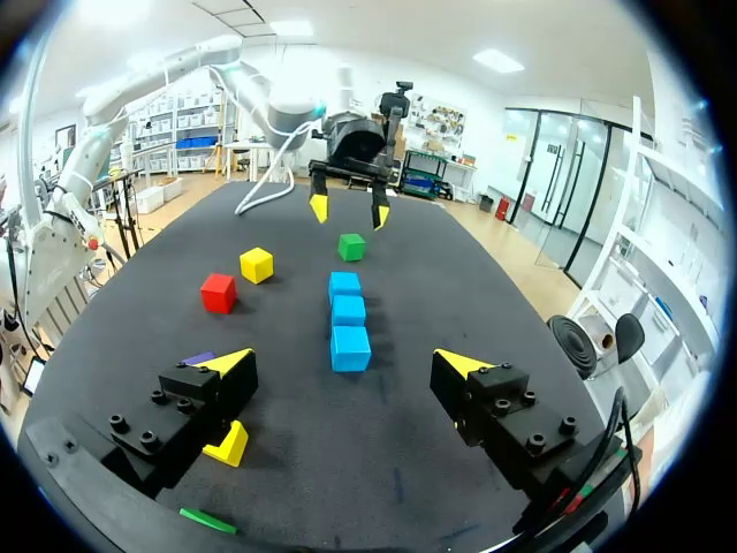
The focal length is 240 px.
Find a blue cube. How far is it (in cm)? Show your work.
Location: (349, 342)
Opposite edges: (331, 349), (370, 349)
Size in pixels = 370 − 331 = 39 px
Actual size ≈ 3.2 cm
Distance from the camera = focal length × actual size ÷ size in pixels = 240 × 3.2 ÷ 39 = 19.7 cm
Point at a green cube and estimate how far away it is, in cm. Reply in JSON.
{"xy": [351, 247], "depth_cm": 35.3}
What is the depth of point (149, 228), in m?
1.80
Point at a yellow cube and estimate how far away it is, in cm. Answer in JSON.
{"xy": [257, 262], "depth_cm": 27.3}
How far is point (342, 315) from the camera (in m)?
0.22
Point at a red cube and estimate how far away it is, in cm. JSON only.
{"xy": [219, 288], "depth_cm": 22.2}
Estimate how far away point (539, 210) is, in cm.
311.9
